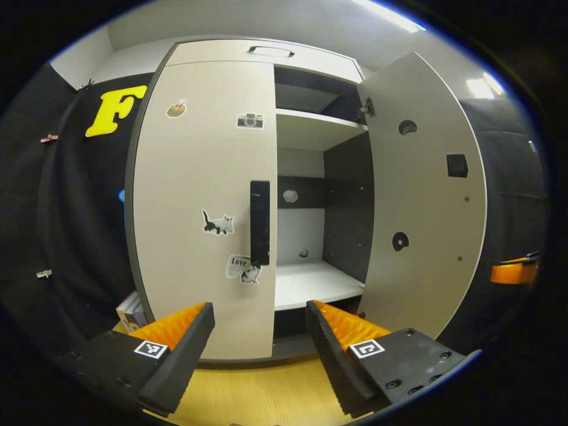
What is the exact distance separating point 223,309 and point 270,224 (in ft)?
0.691

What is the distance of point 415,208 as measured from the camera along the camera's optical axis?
0.972ft

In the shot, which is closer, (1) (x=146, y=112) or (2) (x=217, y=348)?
(1) (x=146, y=112)

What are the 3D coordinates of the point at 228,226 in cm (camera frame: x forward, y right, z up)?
(30.8, -9.2, -2.5)

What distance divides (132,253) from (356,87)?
0.693 metres

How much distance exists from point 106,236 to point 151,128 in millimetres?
606

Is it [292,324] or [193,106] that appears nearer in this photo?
[193,106]

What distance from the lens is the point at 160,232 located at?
0.892ft

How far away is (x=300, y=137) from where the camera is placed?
503 millimetres

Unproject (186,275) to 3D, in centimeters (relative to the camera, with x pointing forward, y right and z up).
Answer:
(28.9, -16.9, -12.6)

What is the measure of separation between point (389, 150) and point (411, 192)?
11.6 cm

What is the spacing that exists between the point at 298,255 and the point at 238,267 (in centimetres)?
38.6

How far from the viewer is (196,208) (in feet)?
0.951

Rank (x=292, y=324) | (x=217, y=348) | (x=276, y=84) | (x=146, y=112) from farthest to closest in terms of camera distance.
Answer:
(x=292, y=324) → (x=276, y=84) → (x=217, y=348) → (x=146, y=112)

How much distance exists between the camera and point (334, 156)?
1.908 ft

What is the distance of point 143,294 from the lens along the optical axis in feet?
0.856

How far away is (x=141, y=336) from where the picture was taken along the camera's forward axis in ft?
0.215

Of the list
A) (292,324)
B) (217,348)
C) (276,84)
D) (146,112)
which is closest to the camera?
(146,112)

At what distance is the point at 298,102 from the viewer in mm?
549

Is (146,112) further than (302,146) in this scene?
No

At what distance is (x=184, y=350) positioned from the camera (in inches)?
2.66

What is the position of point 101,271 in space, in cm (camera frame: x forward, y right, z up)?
(49.4, -76.9, -29.0)

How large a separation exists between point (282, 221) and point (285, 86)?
1.610 ft
